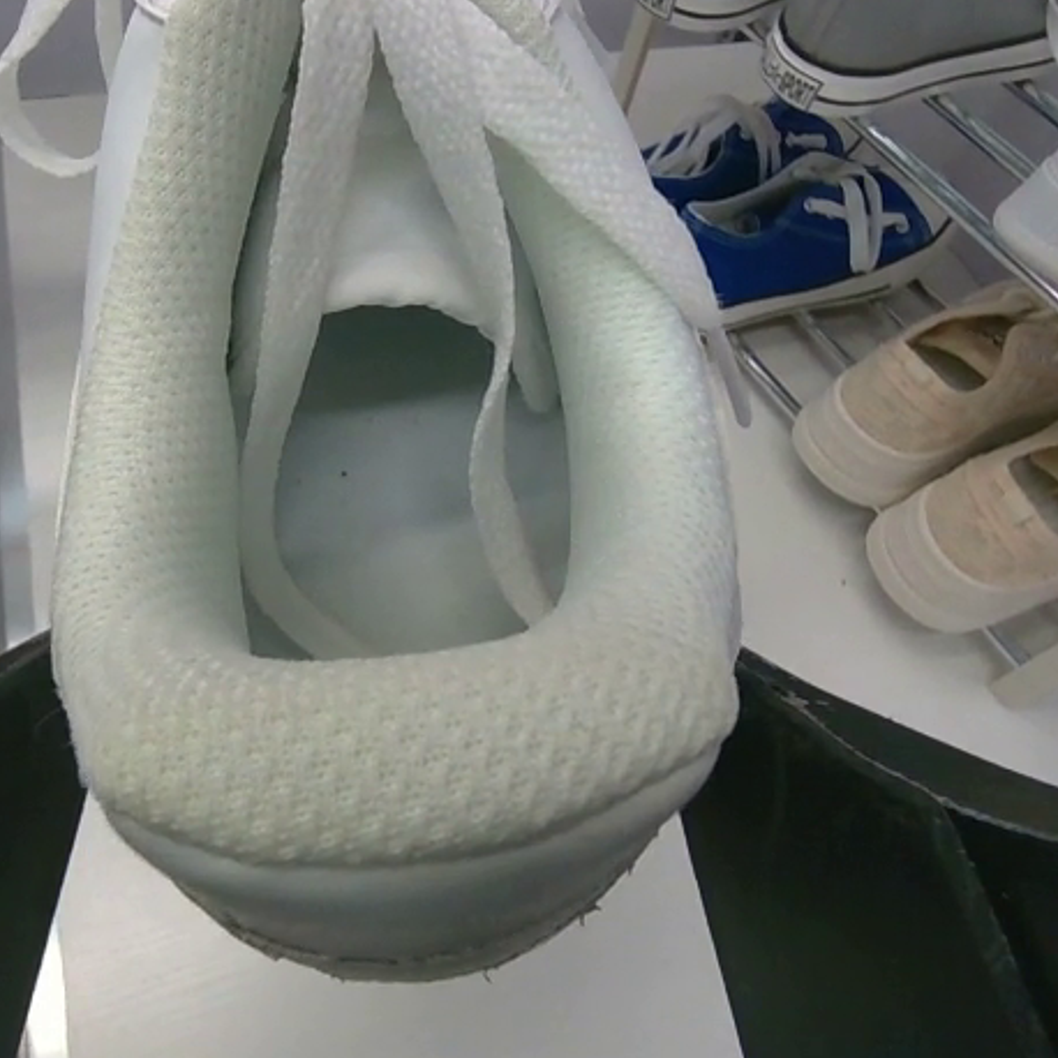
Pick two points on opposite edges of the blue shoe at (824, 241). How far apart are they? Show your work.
True size ≈ 10.1 cm
Edges: (793, 162), (848, 301)
Apparent size = √((848 − 793)² + (301 − 162)²) = 149 px
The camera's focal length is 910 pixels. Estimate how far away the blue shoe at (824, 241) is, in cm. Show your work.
Distance from the camera = focal length × true size / apparent size = 910 × 10.1 / 149 = 61.7 cm
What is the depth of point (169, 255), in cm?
9.5
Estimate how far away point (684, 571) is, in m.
0.09
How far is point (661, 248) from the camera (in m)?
0.10
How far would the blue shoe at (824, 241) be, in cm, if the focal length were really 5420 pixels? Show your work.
Distance from the camera = focal length × true size / apparent size = 5420 × 10.1 / 149 = 367.4 cm
